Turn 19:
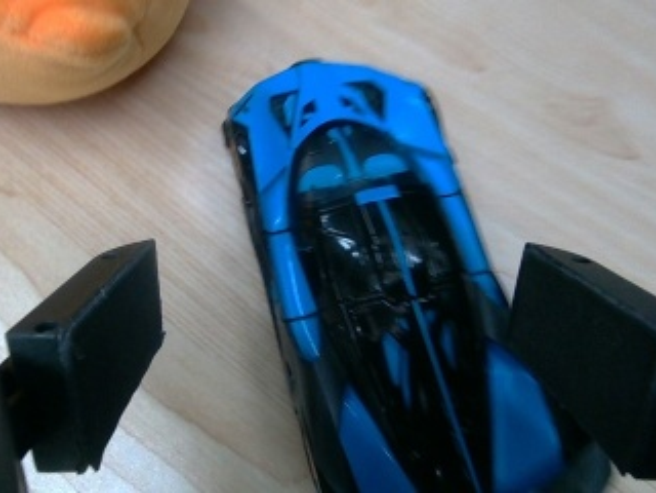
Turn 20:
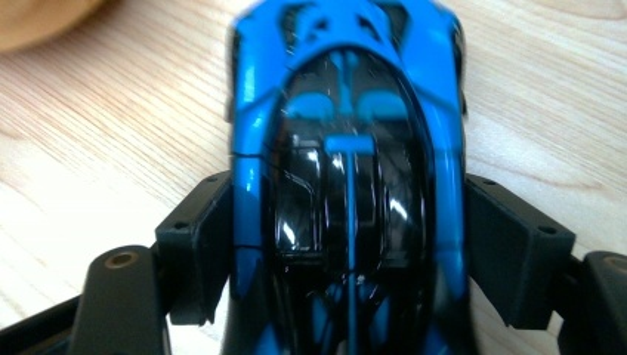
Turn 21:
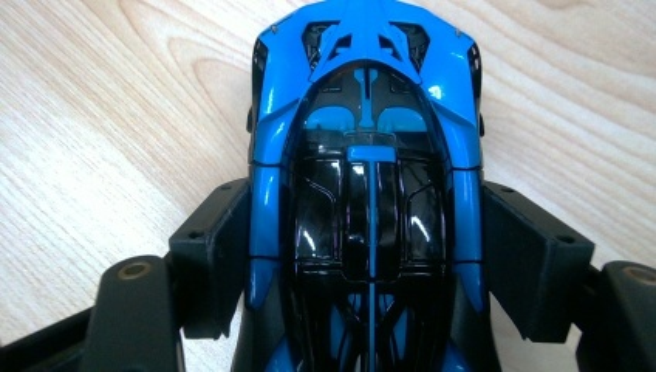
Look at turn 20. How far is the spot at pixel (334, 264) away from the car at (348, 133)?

3.2 cm

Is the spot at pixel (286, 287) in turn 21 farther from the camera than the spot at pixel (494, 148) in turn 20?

No

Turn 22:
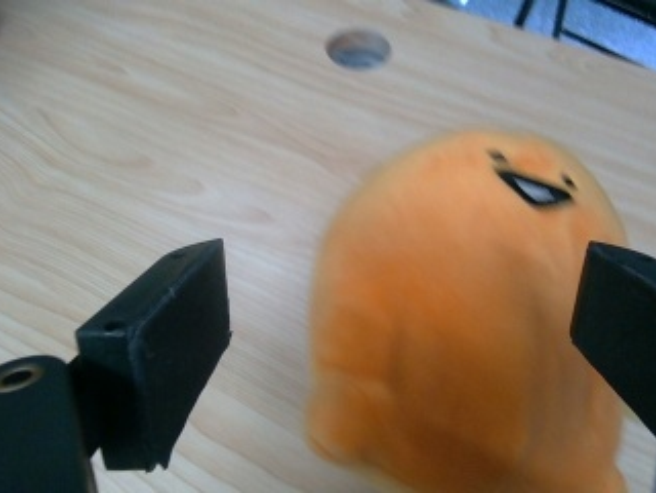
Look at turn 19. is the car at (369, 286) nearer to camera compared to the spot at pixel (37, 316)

No

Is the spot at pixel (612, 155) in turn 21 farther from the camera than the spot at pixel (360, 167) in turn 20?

Yes

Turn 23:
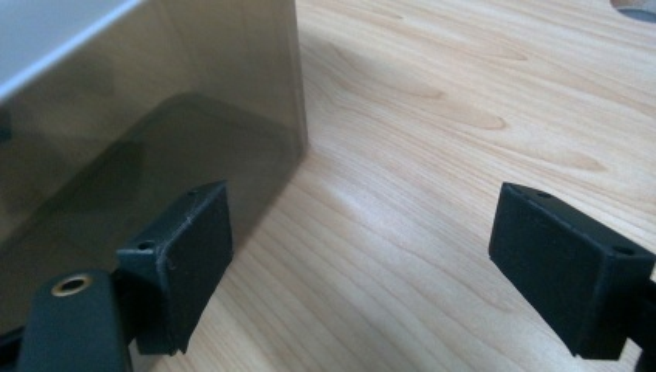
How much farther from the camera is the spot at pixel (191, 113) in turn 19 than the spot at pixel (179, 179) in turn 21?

3.3 cm

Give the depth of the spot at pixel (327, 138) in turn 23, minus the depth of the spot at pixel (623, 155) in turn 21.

7.1 cm

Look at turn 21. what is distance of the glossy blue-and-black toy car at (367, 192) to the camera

7.9 cm

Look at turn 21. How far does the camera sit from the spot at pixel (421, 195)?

8.1 cm

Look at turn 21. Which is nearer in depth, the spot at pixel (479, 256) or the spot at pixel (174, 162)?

The spot at pixel (479, 256)

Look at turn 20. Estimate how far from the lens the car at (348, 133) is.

8.0 cm

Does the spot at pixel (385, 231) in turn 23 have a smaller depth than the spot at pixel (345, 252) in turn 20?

No

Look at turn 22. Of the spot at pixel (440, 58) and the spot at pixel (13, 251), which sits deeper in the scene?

The spot at pixel (440, 58)

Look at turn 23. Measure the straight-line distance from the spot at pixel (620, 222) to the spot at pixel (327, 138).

15.0 cm

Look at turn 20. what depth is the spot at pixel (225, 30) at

12.3 cm

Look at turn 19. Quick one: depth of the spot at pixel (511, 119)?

18.0 cm

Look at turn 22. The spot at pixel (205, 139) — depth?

29.9 cm

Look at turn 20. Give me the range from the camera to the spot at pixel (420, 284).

7.7 cm

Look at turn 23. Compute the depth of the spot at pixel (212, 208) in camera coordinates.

8.7 cm

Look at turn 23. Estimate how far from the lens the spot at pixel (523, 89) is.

20.7 cm

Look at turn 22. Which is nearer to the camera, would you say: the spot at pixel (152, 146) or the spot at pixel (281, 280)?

The spot at pixel (281, 280)

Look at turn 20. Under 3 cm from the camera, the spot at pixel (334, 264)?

No

